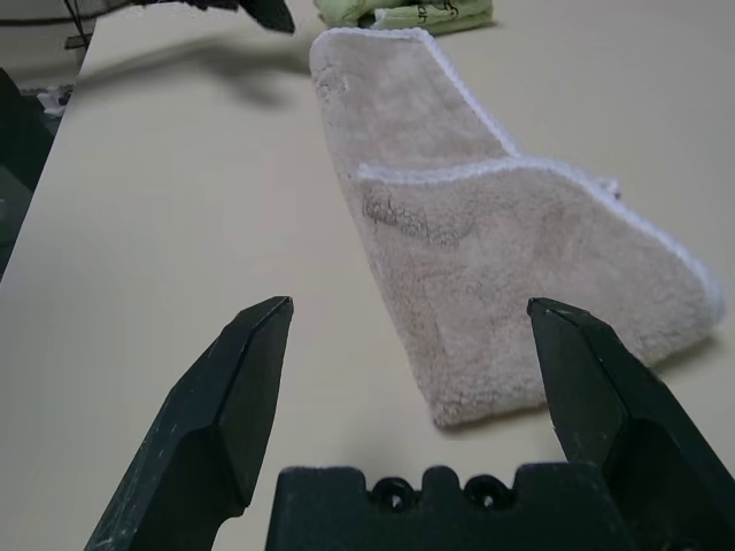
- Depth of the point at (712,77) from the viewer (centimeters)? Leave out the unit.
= 39.1
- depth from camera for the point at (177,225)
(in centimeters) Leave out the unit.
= 26.5
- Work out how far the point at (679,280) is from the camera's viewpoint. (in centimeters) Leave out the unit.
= 19.6
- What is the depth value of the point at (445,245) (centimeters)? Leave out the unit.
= 22.8
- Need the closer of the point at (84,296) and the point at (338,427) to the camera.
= point at (338,427)
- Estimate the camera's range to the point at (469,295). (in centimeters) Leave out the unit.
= 20.9
